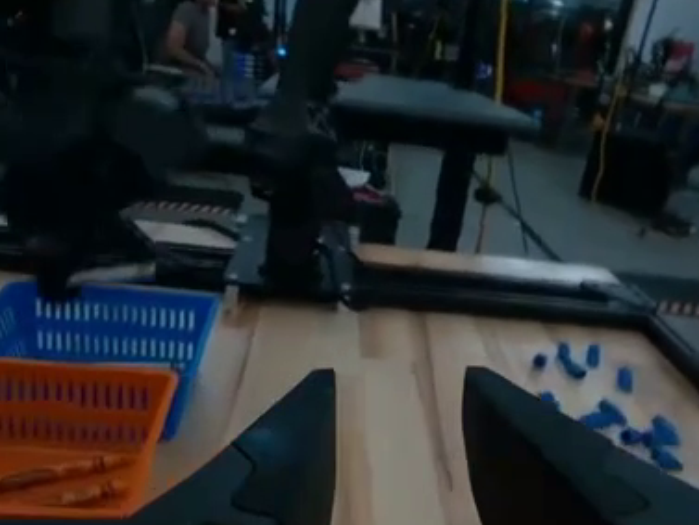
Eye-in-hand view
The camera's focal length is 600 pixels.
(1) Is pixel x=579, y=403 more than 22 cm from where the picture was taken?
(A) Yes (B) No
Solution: A
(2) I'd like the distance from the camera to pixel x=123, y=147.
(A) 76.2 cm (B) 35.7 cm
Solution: B
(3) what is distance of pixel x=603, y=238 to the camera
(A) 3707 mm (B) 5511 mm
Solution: A
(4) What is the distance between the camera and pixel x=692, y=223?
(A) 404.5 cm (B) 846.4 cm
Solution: A
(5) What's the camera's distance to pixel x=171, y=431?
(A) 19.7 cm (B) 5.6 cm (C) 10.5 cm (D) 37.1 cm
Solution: D
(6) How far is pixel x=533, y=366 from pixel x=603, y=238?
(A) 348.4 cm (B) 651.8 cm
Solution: A
